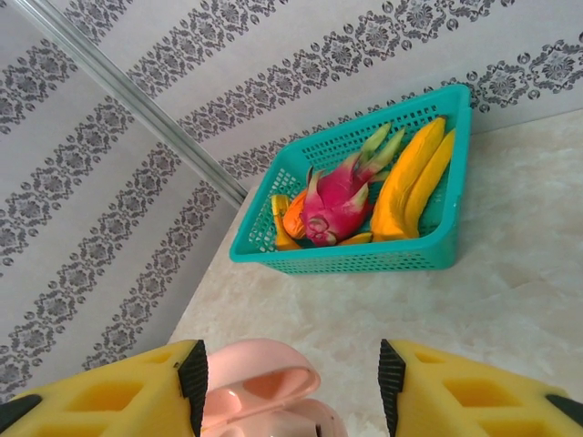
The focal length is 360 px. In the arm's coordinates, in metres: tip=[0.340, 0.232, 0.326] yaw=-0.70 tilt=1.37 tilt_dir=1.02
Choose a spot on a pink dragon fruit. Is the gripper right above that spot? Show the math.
Pink dragon fruit: pixel (337, 205)
Where the gripper would land: (319, 375)
Gap right in the picture ≈ -0.081 m (measured parallel to the ground, though from here the point appears right of the landing spot)
Gap up in the picture ≈ 0.358 m
Picture right, in the arm's axes = (cos(yaw), sin(yaw)) = (cos(-0.70), sin(-0.70)) = (0.765, -0.644)
Picture up, in the arm's axes = (-sin(yaw), cos(yaw)) = (0.644, 0.765)
Move = gap right × picture right + gap up × picture up = -0.081 × (0.765, -0.644) + 0.358 × (0.644, 0.765) = (0.169, 0.326) m
Goal = tip + move = (0.340, 0.232) + (0.169, 0.326) = (0.509, 0.558) m
Distance to move = √(0.169² + 0.326²) = 0.367 m
Lined up (within 0.02 m)? 0.367 ≥ 0.02, so no
